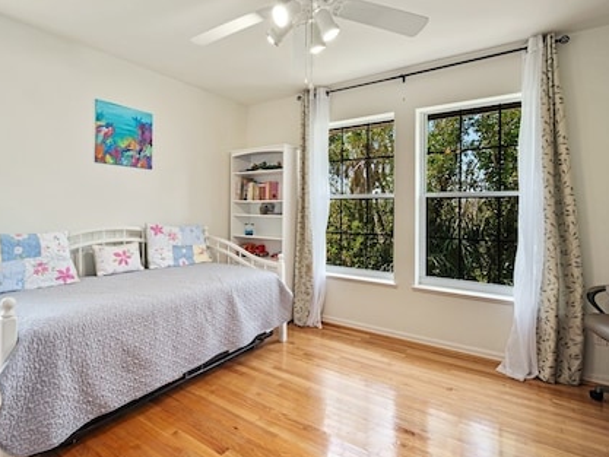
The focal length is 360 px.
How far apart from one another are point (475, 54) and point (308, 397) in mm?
2867

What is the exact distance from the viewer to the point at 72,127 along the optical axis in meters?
2.52

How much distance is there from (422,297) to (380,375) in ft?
3.06

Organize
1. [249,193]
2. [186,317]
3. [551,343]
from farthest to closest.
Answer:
[249,193] → [551,343] → [186,317]

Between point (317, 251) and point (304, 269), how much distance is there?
0.79ft

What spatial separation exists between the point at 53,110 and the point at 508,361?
379 cm

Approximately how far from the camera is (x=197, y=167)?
3.64 m

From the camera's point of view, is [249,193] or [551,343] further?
[249,193]

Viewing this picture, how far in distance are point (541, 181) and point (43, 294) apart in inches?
131

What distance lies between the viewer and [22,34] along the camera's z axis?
7.24 feet

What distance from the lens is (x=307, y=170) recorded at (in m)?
3.62

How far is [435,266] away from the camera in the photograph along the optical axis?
3360 millimetres

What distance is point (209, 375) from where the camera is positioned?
249cm

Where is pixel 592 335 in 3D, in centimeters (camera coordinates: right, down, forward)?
(194, 72, 269)

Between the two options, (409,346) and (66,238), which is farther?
(409,346)

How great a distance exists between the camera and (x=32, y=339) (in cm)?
141

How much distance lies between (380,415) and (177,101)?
10.3 feet

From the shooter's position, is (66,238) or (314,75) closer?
(66,238)

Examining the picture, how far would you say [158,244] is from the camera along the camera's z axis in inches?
119

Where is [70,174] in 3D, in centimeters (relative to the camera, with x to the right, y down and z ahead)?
(-180, -42, 254)

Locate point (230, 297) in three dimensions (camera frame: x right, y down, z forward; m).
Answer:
(-0.56, 0.50, 2.56)

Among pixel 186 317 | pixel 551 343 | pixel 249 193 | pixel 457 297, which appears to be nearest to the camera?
pixel 186 317

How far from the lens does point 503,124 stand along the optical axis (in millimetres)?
3031
